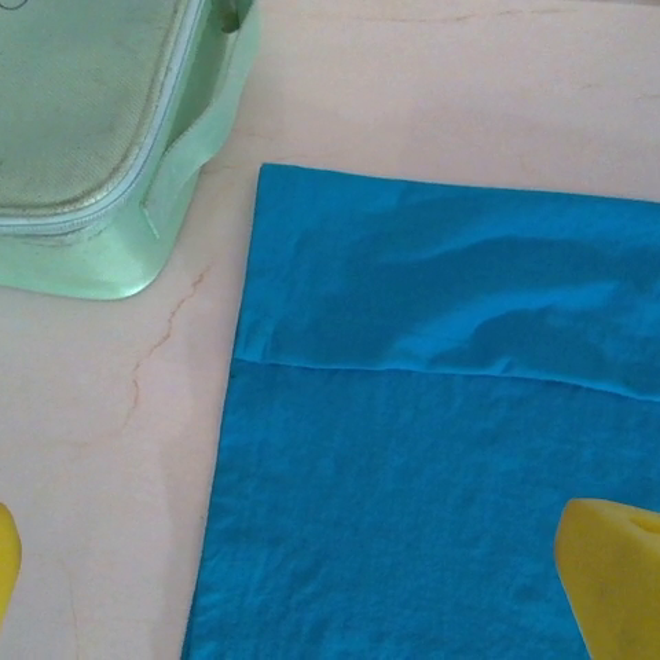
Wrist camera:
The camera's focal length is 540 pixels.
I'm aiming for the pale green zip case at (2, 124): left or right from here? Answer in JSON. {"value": "left"}
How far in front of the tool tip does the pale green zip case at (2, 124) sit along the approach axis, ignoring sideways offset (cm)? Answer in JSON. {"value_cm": 18}
